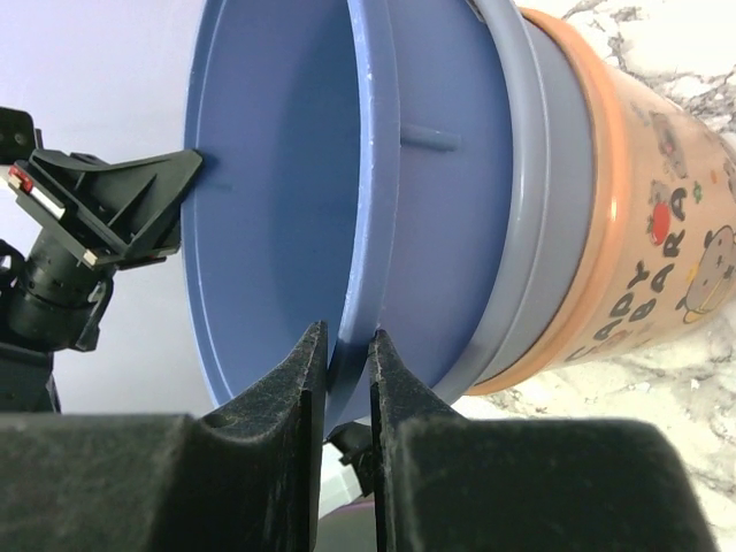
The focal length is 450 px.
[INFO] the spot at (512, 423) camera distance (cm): 3.4
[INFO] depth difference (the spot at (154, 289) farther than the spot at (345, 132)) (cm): 35.6
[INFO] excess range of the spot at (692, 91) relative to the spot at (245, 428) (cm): 31.9
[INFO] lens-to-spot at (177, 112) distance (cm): 57.9
